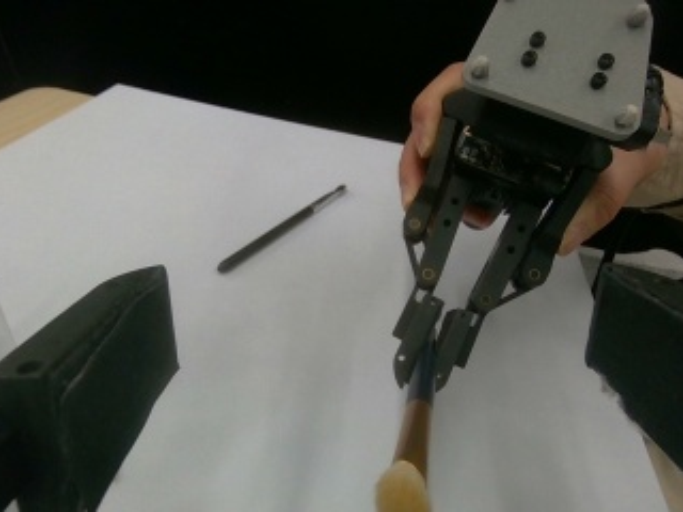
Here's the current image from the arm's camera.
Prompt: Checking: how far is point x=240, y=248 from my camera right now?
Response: Its depth is about 0.334 m.

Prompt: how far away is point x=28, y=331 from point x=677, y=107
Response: Straight line: 0.364 m.

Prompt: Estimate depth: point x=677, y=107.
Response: The camera is 0.239 m from point x=677, y=107.

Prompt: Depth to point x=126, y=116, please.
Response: Roughly 0.466 m.

